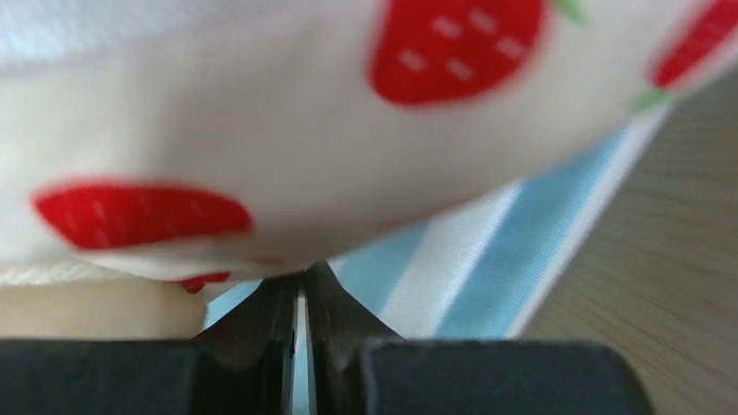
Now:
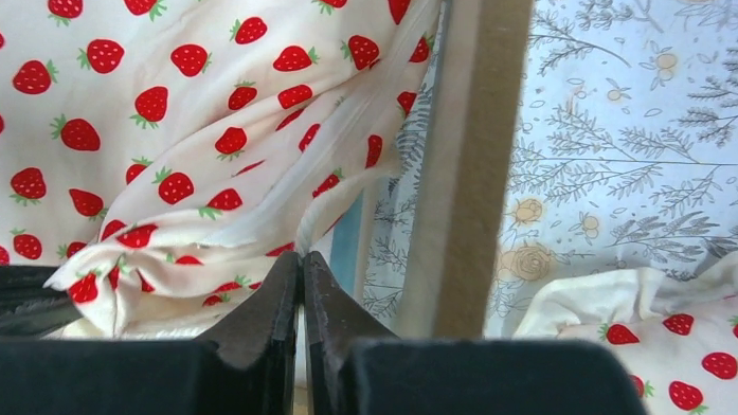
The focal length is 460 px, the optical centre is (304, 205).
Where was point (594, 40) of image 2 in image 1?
out of view
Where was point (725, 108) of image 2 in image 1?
out of view
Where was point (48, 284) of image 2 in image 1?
moved
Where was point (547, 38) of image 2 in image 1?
out of view
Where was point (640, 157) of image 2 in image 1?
out of view
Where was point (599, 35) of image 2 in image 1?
out of view
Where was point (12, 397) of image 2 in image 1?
on the gripper
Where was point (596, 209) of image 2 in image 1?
out of view
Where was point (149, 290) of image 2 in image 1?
out of view
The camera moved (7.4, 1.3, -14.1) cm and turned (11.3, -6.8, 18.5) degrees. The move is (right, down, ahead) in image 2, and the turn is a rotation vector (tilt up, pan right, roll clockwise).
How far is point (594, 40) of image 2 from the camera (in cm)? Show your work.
Same point in image 1: out of view, so can't triangulate
Estimated depth ≈ 34.3 cm
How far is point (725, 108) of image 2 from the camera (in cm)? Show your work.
Same point in image 1: out of view, so can't triangulate
Estimated depth ≈ 32.5 cm
